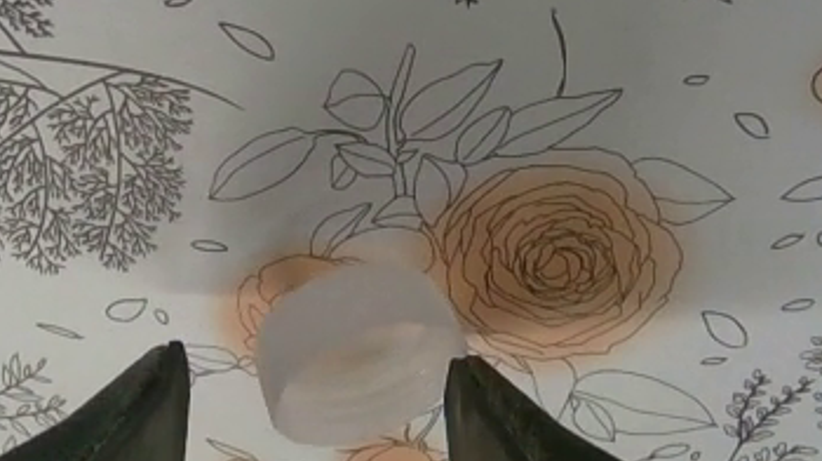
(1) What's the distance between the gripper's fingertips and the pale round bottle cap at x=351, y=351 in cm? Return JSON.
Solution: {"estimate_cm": 1.2}
